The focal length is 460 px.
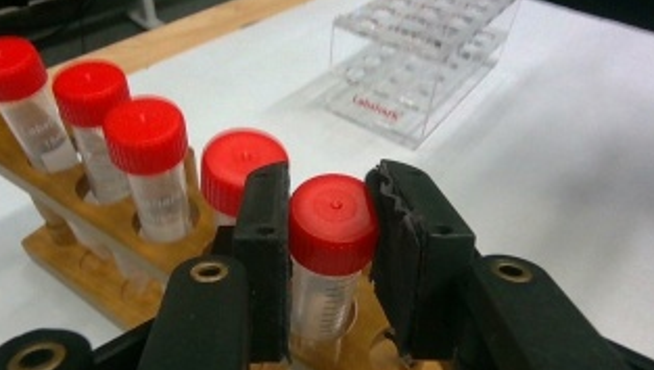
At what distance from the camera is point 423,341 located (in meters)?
0.07

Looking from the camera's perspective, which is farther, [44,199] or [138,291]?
[138,291]

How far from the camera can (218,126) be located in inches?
13.05

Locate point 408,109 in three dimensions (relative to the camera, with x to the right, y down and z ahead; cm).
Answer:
(5.5, -5.1, 31.5)

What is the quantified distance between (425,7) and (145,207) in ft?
0.91

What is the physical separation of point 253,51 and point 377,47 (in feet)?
0.48

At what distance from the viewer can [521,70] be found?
422 mm

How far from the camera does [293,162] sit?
0.31 m

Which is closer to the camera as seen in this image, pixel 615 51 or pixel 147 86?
pixel 147 86

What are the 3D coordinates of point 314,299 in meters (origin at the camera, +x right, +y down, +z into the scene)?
(-0.003, 0.024, 0.094)

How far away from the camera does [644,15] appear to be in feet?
2.80

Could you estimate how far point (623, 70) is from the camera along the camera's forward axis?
0.43 meters

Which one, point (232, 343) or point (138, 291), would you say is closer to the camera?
point (232, 343)

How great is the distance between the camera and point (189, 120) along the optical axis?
1.097 ft

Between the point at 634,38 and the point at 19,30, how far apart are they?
1974 mm

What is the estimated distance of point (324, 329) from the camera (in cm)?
10.7

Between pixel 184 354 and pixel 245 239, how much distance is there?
0.02m

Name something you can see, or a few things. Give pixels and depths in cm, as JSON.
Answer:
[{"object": "red-capped tube", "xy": [329, 249], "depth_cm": 8.2}, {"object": "wooden rack", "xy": [107, 239], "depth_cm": 14.7}]
